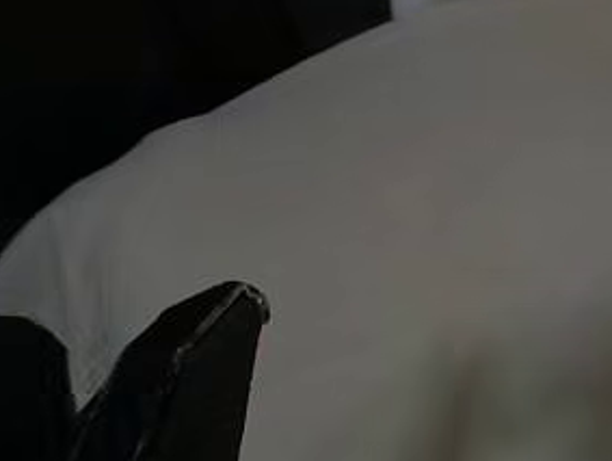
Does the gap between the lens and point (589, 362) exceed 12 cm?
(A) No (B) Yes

B

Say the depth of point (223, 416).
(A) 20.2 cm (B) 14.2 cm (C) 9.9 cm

C

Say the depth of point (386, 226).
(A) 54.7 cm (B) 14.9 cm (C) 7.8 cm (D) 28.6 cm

D

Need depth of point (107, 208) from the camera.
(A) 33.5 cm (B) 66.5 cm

A

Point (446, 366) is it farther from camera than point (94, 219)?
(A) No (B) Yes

A

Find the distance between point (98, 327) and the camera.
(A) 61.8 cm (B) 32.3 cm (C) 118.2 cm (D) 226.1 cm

B

